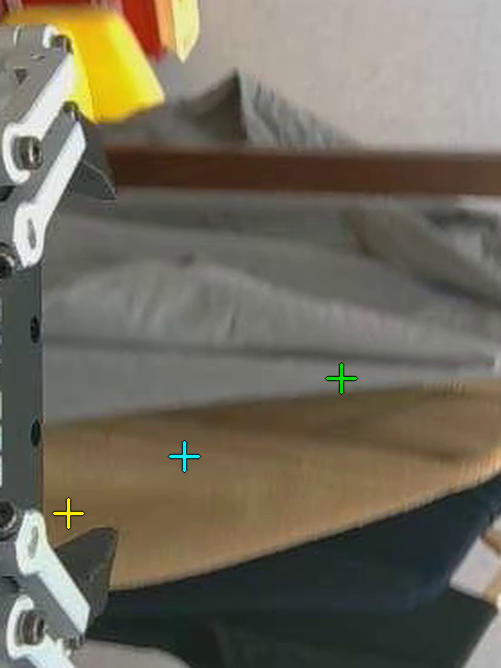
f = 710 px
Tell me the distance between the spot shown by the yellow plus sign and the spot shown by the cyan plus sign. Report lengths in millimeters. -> 80
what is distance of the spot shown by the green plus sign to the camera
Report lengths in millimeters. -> 420
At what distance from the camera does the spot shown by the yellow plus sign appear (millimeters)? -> 445
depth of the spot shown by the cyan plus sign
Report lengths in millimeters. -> 447
